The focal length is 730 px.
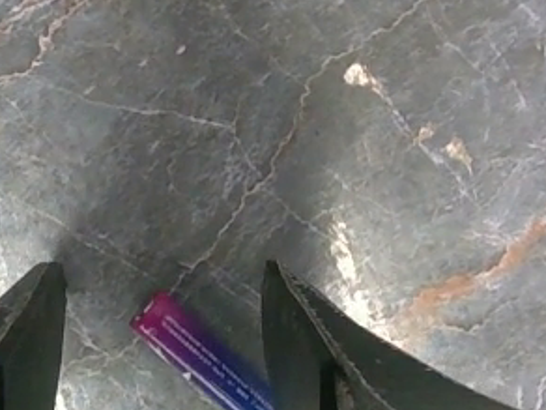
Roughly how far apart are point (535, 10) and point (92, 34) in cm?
8.7

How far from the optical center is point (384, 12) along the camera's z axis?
0.146 m

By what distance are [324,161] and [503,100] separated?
0.037 metres

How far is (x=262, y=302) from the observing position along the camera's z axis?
14.8cm

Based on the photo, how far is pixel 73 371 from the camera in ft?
0.508

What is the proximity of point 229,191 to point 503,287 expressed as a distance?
0.200 feet

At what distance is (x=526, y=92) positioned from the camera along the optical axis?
152mm

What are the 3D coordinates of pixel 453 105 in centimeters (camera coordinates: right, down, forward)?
(3.5, -2.0, 15.1)

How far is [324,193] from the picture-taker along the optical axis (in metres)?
0.152

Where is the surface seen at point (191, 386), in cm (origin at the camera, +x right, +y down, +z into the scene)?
(-1.8, 3.9, 15.8)

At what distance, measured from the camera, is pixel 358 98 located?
14.9cm

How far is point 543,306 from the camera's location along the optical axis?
0.162 m

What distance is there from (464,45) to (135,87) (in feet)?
0.214

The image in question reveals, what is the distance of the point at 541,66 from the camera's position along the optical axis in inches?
5.97

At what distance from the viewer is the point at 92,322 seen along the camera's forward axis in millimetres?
153

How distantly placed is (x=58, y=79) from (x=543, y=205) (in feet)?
0.333

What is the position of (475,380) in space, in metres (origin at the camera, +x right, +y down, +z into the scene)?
(0.043, 0.038, 0.164)

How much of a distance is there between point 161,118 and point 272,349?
0.164 feet
